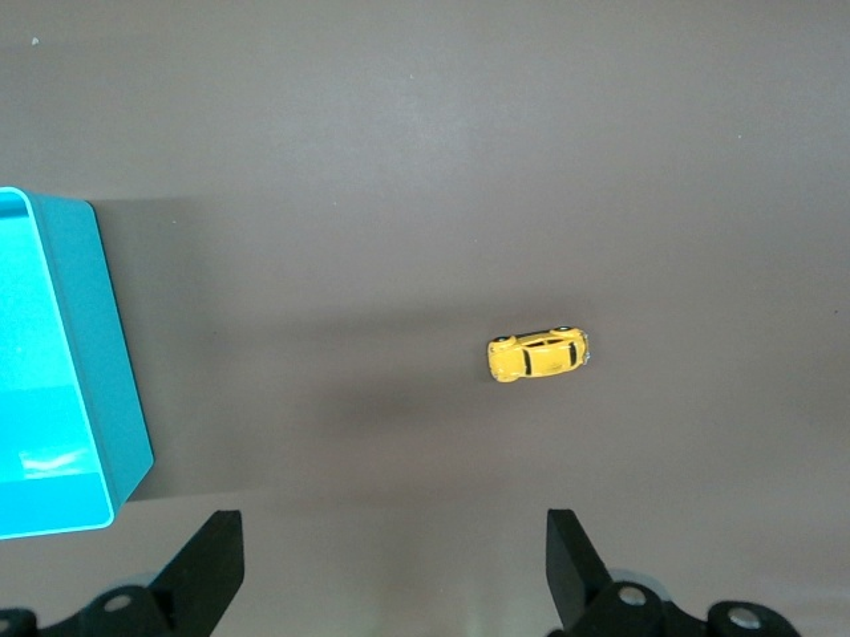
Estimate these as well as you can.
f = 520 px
- I'm curious how long the car is.
[A] 13 mm [B] 26 mm [C] 53 mm [D] 107 mm
- [D]
- What's the car's width?
[A] 46 mm [B] 66 mm
- [A]
